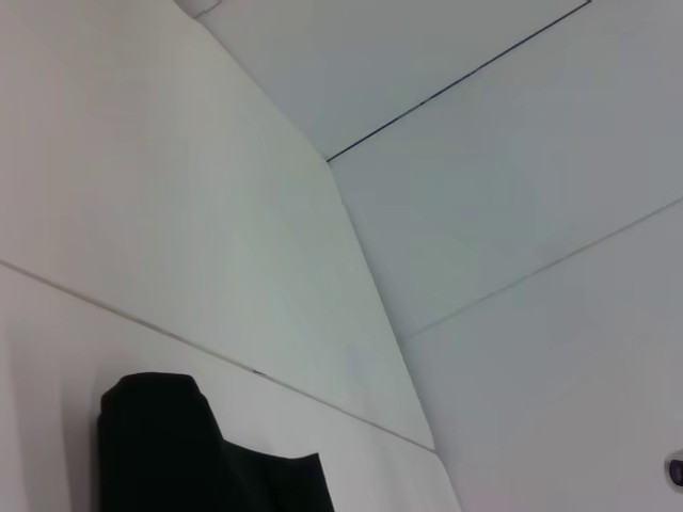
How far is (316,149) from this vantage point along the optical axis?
1.171 meters

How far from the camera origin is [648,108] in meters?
0.966

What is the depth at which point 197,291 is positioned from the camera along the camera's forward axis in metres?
0.533

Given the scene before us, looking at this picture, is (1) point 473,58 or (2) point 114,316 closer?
(2) point 114,316

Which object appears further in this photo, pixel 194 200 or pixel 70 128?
pixel 194 200

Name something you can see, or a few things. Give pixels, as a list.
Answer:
- shirt (161, 448)

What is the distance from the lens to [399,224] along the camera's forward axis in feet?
3.615

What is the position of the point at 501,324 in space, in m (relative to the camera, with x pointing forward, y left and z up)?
(0.958, -0.245, -0.095)

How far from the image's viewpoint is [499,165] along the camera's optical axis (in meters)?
1.046

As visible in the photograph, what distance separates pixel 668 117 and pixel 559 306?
31.8 centimetres

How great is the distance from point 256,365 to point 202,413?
0.209 m

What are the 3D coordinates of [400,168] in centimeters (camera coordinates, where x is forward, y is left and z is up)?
(113.6, -11.6, 16.1)

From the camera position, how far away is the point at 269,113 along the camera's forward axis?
1.009 meters

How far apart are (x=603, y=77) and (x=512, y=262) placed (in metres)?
0.323

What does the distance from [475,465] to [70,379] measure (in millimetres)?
677

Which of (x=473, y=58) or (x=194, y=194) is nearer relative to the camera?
(x=194, y=194)

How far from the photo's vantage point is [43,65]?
1.615 feet

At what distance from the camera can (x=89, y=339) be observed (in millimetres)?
388
